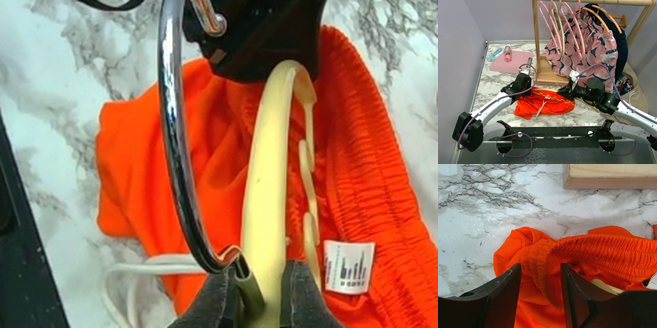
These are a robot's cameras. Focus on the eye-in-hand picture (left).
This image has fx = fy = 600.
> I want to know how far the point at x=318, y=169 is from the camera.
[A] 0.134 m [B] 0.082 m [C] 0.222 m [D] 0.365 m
D
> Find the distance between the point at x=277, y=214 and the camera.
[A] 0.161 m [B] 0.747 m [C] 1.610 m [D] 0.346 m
A
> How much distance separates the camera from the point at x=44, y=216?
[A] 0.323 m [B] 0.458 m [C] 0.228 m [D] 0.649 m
B
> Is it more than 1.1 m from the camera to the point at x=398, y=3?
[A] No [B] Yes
A
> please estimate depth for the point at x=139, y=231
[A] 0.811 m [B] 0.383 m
B
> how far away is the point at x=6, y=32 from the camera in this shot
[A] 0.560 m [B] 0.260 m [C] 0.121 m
A
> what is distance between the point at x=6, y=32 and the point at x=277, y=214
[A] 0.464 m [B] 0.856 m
A
